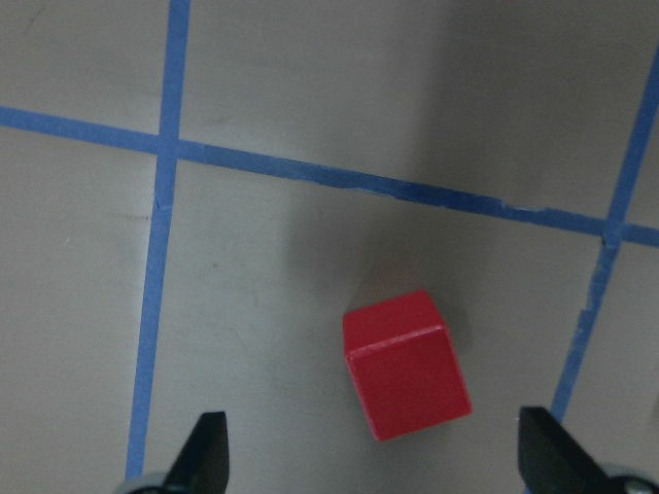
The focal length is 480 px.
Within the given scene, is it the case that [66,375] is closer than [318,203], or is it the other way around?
[318,203]

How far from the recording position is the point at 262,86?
231 mm

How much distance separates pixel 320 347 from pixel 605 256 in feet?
0.528

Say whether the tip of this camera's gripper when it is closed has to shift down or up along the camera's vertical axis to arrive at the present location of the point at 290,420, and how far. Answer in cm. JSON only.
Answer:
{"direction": "down", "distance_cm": 4.2}

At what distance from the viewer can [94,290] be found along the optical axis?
0.256 m

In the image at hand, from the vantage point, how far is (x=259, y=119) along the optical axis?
23.5 centimetres

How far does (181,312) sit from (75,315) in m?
0.058

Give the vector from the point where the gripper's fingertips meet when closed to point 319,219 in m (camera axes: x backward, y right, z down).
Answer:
(-0.087, -0.019, -0.073)

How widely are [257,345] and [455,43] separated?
18.5 centimetres

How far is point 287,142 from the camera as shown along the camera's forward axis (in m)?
0.238

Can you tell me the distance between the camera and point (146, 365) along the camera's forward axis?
26.7 centimetres

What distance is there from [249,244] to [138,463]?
15.1 cm

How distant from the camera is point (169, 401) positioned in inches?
10.73

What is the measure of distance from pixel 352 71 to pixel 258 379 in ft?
0.564

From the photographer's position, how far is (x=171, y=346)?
264 mm

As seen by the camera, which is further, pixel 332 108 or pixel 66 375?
pixel 66 375

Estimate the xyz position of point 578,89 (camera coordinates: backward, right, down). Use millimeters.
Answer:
(-233, 120, -78)

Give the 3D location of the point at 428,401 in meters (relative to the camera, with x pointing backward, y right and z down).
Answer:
(-0.221, 0.045, 0.071)

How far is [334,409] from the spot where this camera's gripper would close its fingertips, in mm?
121

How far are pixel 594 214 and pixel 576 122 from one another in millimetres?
49

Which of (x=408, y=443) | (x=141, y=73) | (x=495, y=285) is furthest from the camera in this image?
(x=408, y=443)

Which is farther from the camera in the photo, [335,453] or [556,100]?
[335,453]

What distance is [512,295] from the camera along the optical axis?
25.9cm

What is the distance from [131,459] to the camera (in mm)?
281

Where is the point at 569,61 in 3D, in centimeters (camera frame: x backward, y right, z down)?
(-23.0, 11.5, -9.1)

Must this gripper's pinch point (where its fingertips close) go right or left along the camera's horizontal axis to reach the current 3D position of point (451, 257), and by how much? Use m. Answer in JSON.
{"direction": "right", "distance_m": 0.051}

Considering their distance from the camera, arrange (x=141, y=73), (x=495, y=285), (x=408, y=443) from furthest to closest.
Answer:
(x=408, y=443), (x=495, y=285), (x=141, y=73)
